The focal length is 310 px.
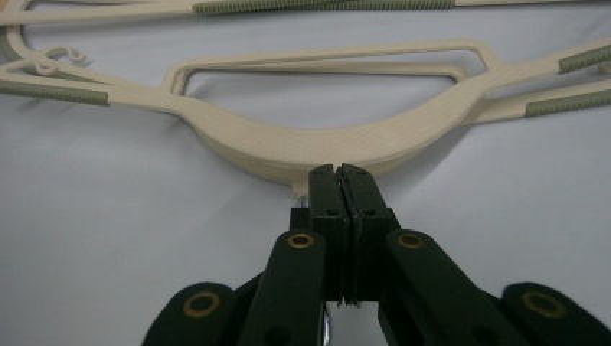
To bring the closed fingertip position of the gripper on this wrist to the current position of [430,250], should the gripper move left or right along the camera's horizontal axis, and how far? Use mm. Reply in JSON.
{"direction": "right", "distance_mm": 18}

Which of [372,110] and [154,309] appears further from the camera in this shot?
[372,110]

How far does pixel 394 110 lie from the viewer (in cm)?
15.5

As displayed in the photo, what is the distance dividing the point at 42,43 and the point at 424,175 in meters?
0.240

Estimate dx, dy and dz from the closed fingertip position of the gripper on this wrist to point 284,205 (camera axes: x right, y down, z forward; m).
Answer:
(-0.019, 0.007, 0.022)

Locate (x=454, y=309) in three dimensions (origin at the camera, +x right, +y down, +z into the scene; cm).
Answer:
(2.5, 2.3, 5.2)

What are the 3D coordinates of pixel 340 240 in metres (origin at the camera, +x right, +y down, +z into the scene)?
(0.009, 0.017, 0.078)

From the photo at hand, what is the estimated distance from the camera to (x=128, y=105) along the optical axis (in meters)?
0.151

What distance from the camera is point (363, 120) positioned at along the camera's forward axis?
15.4 centimetres

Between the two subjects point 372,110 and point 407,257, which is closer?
point 407,257

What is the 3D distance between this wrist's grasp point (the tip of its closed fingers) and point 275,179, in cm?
3.4

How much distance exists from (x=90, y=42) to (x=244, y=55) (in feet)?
0.340

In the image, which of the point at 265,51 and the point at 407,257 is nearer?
the point at 407,257

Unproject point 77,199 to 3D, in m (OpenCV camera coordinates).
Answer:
(-0.110, 0.013, 0.150)

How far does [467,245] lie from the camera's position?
127mm

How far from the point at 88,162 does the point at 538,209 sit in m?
0.211

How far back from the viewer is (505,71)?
133mm

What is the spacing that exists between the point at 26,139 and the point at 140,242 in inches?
3.76

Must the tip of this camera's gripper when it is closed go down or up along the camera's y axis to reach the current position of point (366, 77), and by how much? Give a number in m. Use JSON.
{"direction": "up", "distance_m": 0.058}

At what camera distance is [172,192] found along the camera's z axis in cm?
14.7

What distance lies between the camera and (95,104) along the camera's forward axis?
0.519 ft

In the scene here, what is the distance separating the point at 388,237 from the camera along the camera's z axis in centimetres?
7.3

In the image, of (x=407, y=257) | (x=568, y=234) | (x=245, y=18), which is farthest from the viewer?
(x=245, y=18)

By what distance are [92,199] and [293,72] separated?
0.118 metres

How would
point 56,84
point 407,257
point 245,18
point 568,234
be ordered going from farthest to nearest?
point 245,18 > point 56,84 > point 568,234 > point 407,257

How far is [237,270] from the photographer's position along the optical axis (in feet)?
0.426

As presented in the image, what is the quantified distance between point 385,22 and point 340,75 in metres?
0.046
